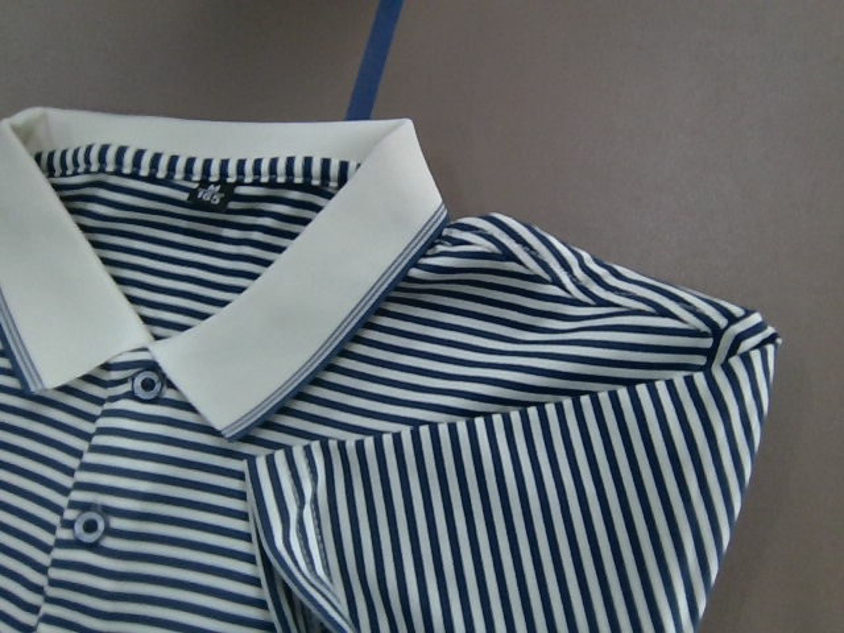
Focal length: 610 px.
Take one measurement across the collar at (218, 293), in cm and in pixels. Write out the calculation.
True size ≈ 12.1 cm
Opposite edges: (214, 426), (225, 121)
Size in pixels = √((225 - 214)² + (426 - 121)²) = 305 px
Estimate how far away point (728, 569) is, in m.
0.196
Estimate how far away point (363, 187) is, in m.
0.225
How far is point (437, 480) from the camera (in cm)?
20.5
